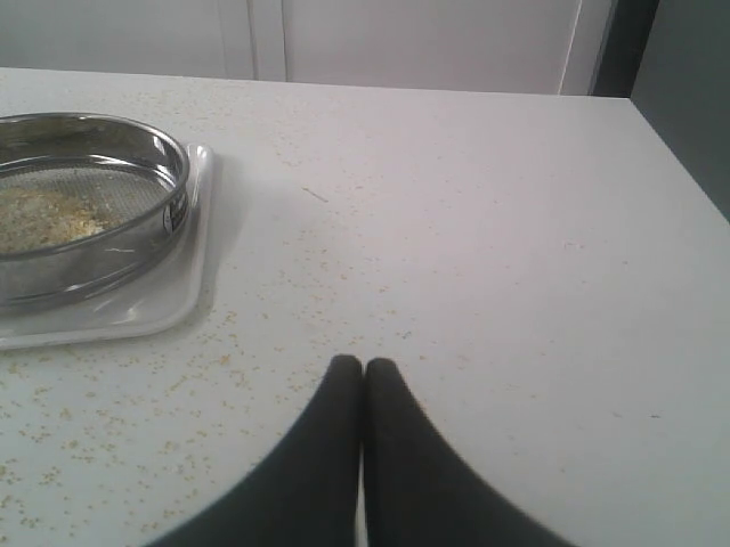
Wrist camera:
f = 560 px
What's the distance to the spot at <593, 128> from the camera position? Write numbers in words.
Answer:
sixty-two centimetres
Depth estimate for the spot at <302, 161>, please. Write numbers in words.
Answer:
fifty-four centimetres
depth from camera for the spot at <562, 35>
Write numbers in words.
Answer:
one hundred one centimetres
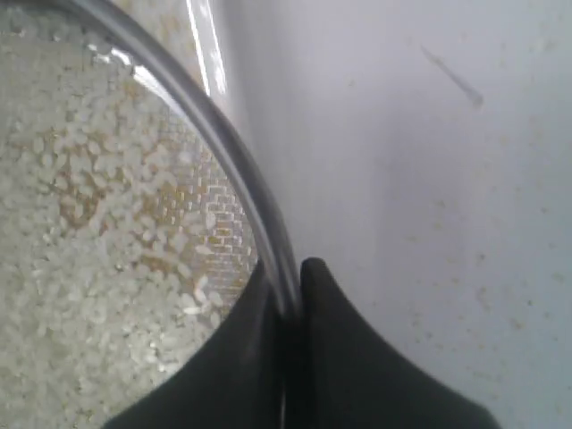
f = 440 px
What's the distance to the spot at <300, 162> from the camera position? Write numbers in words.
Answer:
nineteen centimetres
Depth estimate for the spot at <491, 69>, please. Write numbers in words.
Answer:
eighteen centimetres
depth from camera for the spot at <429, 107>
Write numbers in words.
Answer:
eighteen centimetres
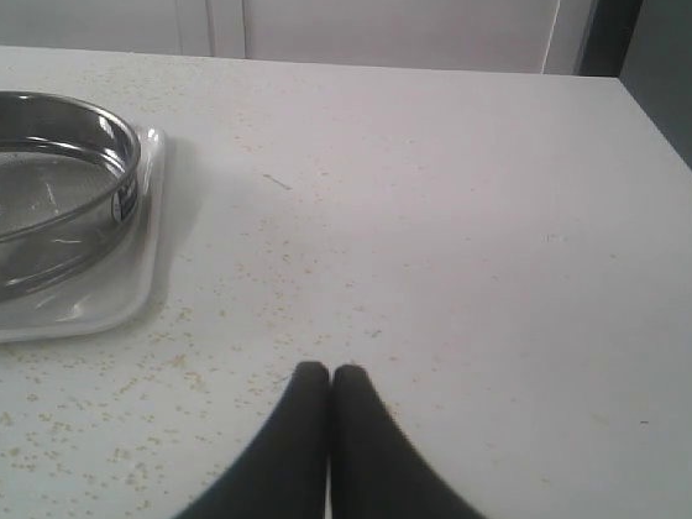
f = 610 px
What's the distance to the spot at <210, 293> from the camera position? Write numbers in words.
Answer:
thirty-eight centimetres
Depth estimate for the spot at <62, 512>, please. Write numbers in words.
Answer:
twenty-six centimetres
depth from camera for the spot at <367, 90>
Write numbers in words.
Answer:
sixty-four centimetres
